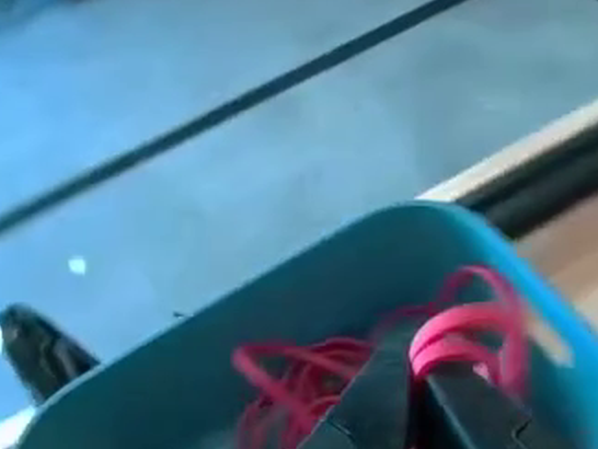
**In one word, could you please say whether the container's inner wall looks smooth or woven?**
Smooth

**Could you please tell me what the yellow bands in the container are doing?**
The bands are pinkish-red, not yellow.

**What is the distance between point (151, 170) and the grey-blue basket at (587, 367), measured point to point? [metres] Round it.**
~1.6 m.

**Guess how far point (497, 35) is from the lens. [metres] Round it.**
~1.7 m.

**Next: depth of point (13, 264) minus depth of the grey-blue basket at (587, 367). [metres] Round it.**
~1.5 m.

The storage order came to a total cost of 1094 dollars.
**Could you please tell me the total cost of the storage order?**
1094 dollars

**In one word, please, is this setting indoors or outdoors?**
Indoors

